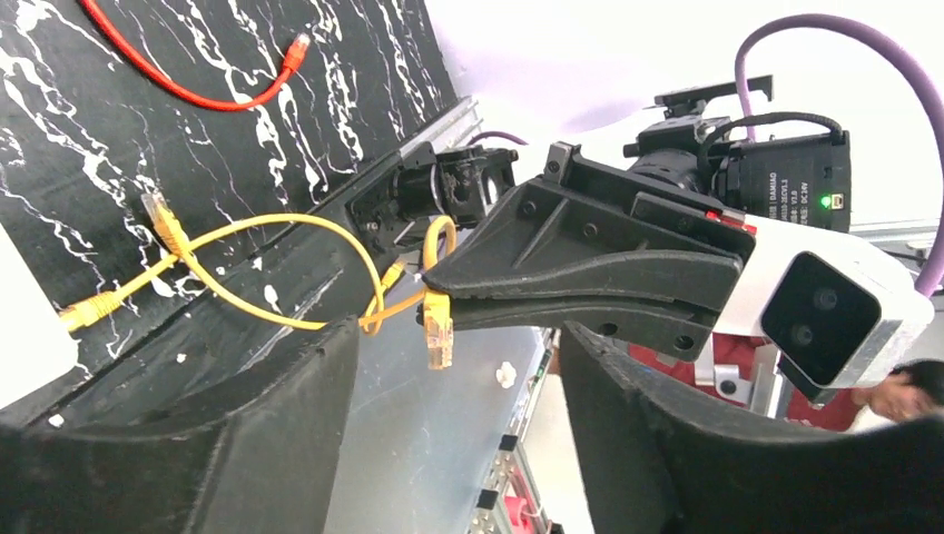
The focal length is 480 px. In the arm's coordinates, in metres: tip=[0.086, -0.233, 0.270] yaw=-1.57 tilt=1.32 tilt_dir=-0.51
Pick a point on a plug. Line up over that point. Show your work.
Plug: pixel (438, 334)
Spot straight below the gripper: (64, 328)
Error right in the picture ~ 0.018 m
Error up in the picture ~ -0.002 m
Picture right, in the arm's axes = (cos(yaw), sin(yaw)) = (cos(-1.57), sin(-1.57)) = (0.001, -1.000)
Picture up, in the arm's axes = (-sin(yaw), cos(yaw)) = (1.000, 0.001)
Move = error right * picture right + error up * picture up = 0.018 * (0.001, -1.000) + (-0.002) * (1.000, 0.001) = (-0.002, -0.018) m
Goal = tip + move = (0.086, -0.233) + (-0.002, -0.018) = (0.084, -0.251) m
Length of the move = sqrt((-0.002)**2 + (-0.018)**2) = 0.018 m
Lined up already (within 0.02 m)? 0.018 < 0.02, so yes
